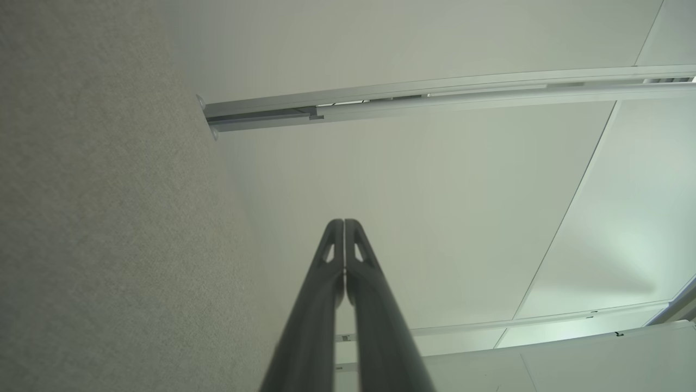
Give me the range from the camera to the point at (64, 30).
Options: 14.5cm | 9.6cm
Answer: 14.5cm
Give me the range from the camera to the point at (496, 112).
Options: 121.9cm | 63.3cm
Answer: 63.3cm
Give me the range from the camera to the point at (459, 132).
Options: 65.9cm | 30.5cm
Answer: 65.9cm
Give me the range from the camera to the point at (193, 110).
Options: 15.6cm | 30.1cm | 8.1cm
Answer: 30.1cm
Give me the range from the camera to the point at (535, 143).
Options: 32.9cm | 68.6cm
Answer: 68.6cm
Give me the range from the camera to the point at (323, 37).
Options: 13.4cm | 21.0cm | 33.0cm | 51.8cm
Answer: 51.8cm
